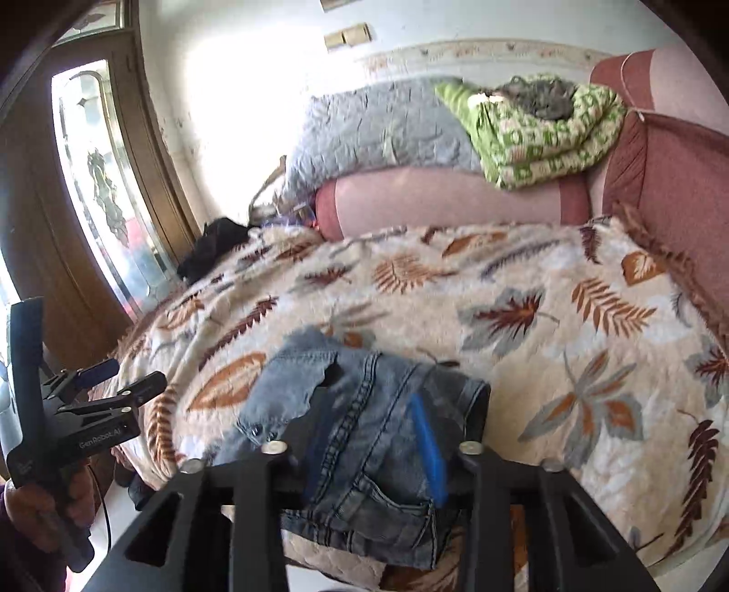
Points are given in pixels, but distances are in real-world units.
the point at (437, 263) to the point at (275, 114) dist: 956 mm
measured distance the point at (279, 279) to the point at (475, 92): 723 mm
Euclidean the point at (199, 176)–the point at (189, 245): 379 mm
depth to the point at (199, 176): 1134 mm
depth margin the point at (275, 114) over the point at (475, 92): 351 mm
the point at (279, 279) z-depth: 652 mm
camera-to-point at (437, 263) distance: 520 mm
